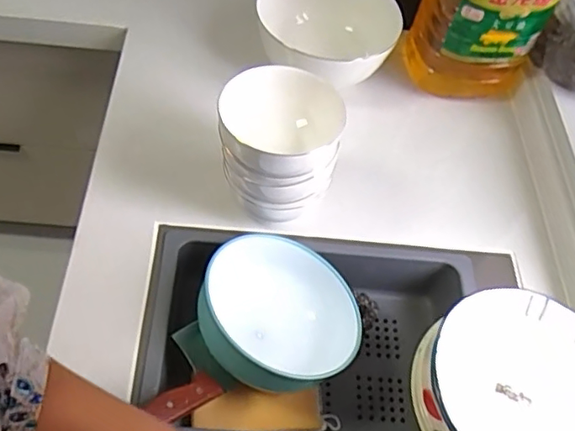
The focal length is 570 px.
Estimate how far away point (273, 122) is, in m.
0.600
